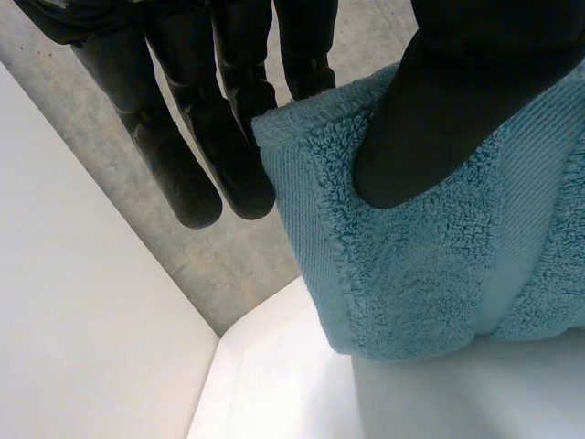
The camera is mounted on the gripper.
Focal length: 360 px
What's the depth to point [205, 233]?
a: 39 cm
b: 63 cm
b: 63 cm
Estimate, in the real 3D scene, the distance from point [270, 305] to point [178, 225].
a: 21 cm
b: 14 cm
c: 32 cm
a: 21 cm
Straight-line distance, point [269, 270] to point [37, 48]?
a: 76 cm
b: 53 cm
b: 53 cm
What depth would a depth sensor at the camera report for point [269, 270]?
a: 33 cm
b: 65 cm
b: 65 cm
